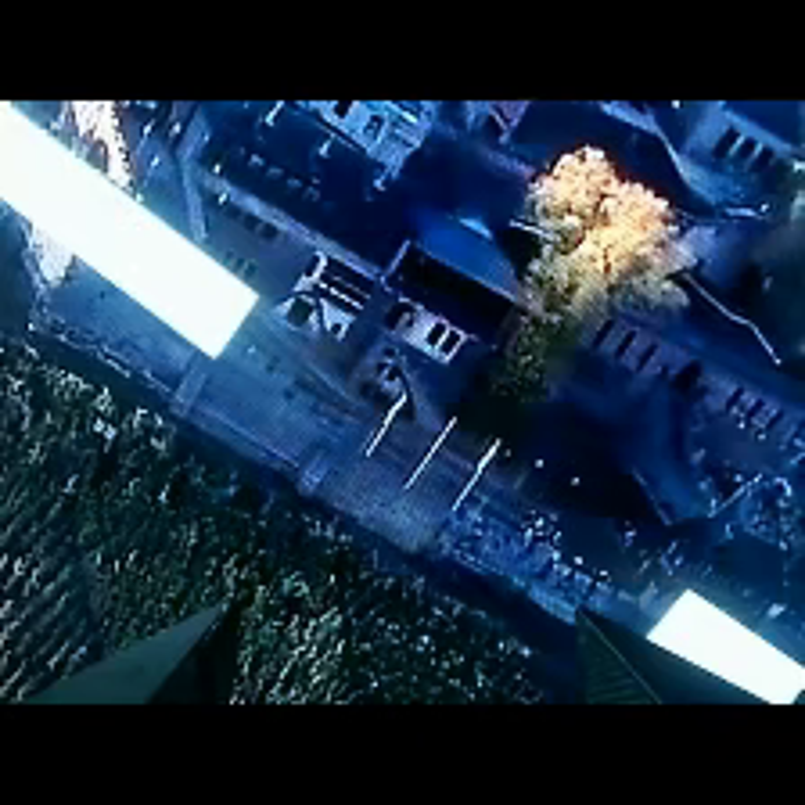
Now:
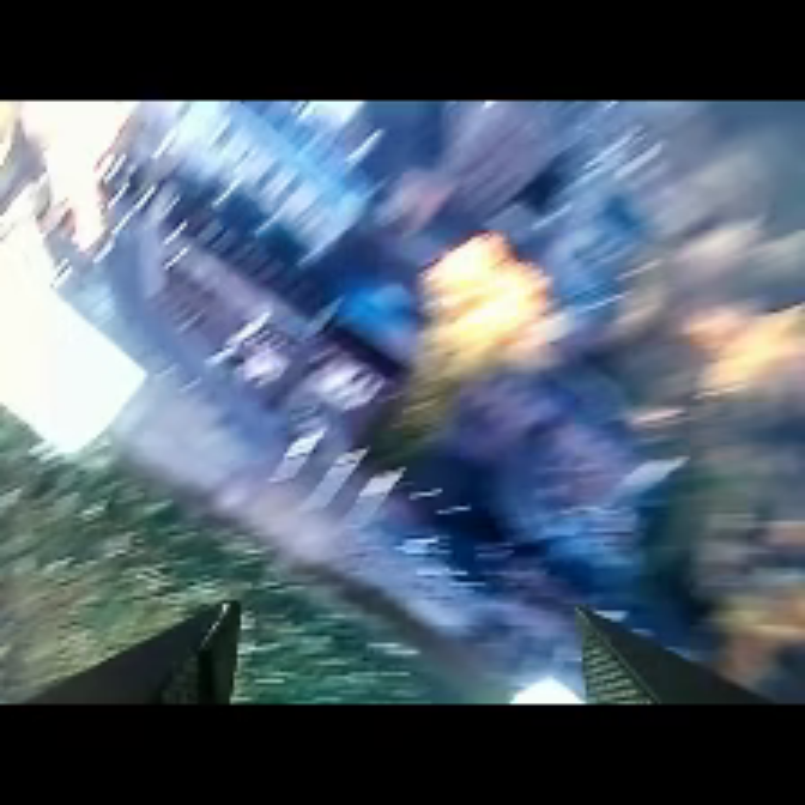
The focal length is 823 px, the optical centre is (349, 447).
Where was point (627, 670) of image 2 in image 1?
on the gripper
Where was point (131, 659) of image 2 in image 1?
on the gripper
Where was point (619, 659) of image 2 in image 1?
on the gripper
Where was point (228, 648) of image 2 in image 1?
on the gripper
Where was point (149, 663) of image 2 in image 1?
on the gripper
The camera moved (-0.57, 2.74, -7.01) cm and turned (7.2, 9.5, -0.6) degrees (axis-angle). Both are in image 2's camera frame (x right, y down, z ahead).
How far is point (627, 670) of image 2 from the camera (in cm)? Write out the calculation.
Match in image 1: it moves with the camera, so can't triangulate
Depth by eye ≈ 15.9 cm
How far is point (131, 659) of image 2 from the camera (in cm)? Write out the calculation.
Match in image 1: it moves with the camera, so can't triangulate
Depth by eye ≈ 15.4 cm
